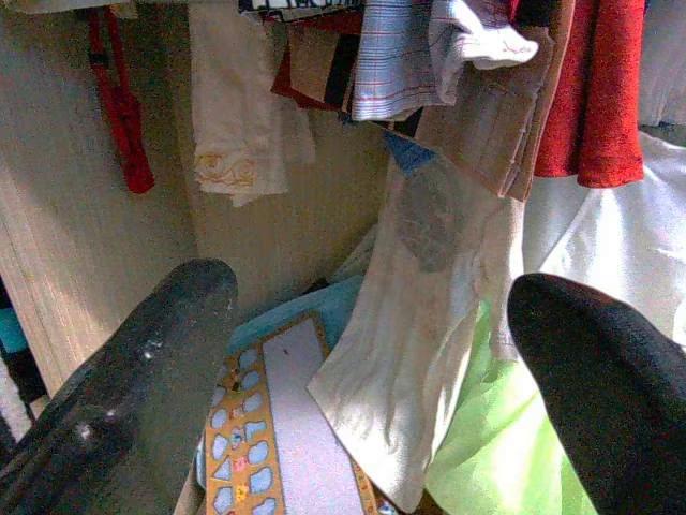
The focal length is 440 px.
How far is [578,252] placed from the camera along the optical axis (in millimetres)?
394

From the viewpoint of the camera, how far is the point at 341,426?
1.855ft

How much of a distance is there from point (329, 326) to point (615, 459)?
63.9 centimetres

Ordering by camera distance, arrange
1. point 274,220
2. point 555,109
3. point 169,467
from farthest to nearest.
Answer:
point 274,220
point 555,109
point 169,467

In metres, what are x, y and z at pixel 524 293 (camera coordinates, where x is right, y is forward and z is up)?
(0.040, 0.098, -0.008)

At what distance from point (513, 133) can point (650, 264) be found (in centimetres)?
21.0

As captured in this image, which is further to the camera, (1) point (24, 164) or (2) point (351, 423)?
(2) point (351, 423)

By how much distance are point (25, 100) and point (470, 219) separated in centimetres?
34.5

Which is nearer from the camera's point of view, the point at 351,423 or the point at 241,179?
the point at 241,179

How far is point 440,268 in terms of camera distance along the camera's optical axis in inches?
17.54

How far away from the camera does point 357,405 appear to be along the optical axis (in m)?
0.573

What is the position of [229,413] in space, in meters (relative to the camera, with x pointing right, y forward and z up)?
(-0.173, 0.649, -0.233)

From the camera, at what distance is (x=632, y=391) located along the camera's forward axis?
63 mm

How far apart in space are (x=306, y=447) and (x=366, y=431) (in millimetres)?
86

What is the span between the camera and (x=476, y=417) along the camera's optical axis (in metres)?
0.430

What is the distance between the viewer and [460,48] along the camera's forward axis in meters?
0.173

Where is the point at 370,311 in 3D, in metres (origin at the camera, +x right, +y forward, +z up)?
(0.033, 0.597, -0.074)

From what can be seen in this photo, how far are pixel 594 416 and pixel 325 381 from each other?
1.868 ft

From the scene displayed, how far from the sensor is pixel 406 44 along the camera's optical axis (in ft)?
0.625

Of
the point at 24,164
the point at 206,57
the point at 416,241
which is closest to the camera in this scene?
the point at 24,164

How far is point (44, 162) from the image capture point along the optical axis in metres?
0.319

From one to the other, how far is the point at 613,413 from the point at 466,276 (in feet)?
1.073

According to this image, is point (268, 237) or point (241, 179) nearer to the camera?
point (241, 179)
